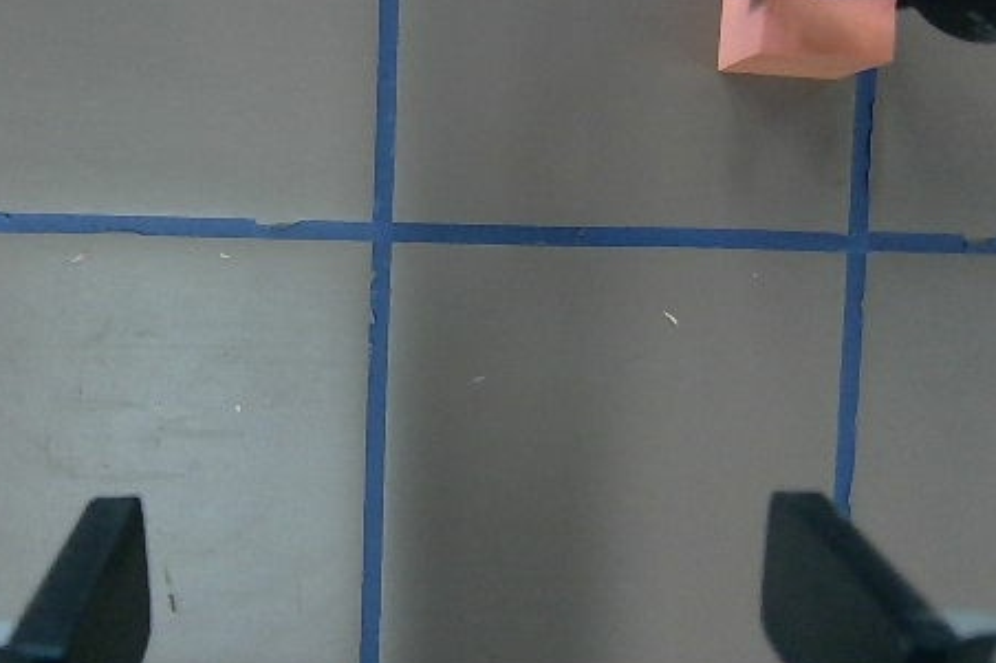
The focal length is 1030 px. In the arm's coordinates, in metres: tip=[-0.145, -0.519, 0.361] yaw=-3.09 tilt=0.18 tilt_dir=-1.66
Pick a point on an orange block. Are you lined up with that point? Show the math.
Orange block: pixel (774, 29)
Going straight down, the gripper lands at: (402, 320)
Gap right in the image ≈ 0.165 m
Gap up in the image ≈ 0.132 m
Image right, in the arm's axes = (cos(yaw), sin(yaw)) = (cos(-3.09), sin(-3.09)) = (-0.999, -0.052)
Image up, in the arm's axes = (-sin(yaw), cos(yaw)) = (0.052, -0.999)
Move = gap right × image right + gap up × image up = 0.165 × (-0.999, -0.052) + 0.132 × (0.052, -0.999) = (-0.158, -0.140) m
New position = tip + move = (-0.145, -0.519) + (-0.158, -0.140) = (-0.303, -0.659) m
Distance to move = √((-0.158)² + (-0.140)²) = 0.211 m
Lined up (within 0.02 m)? 0.211 ≥ 0.02, so no
